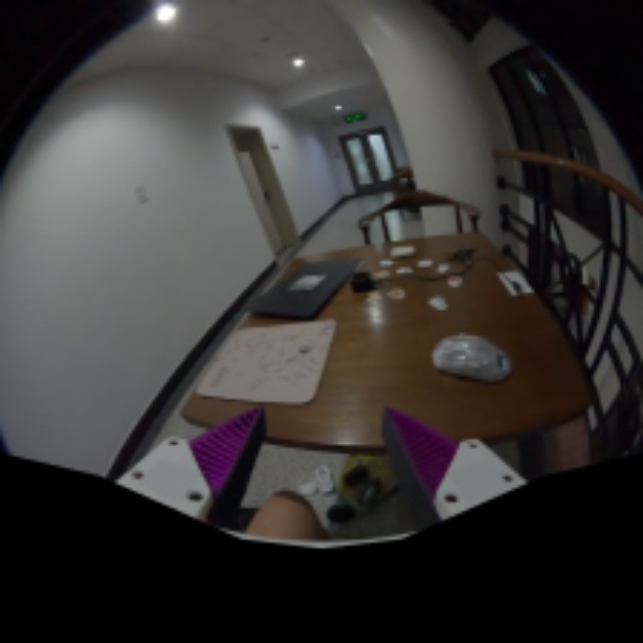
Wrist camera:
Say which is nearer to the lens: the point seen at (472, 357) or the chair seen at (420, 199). The point seen at (472, 357).
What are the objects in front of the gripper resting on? A brown wooden table
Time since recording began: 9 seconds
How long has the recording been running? It has been running for 9 seconds.
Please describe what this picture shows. A gripper with purple inner pads faces a brown wooden table holding a dark flat laptop-like item, a pale mat and various small objects, with a chair and a white-walled hallway beyond.
